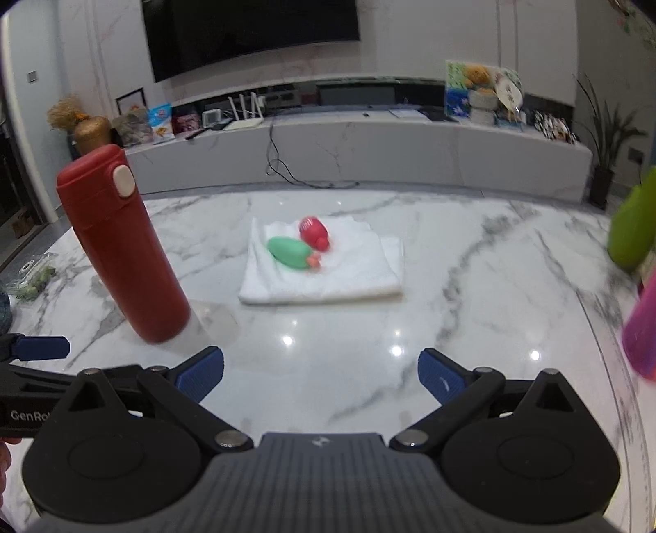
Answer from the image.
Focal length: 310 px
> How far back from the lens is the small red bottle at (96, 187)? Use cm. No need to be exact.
Approx. 16 cm.
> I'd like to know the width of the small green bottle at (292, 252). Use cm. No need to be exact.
Approx. 3 cm.
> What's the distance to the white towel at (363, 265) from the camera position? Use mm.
Approx. 299 mm.
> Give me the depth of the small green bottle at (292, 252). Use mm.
Approx. 303 mm.
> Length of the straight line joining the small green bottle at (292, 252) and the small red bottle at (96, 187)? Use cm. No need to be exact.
Approx. 19 cm.
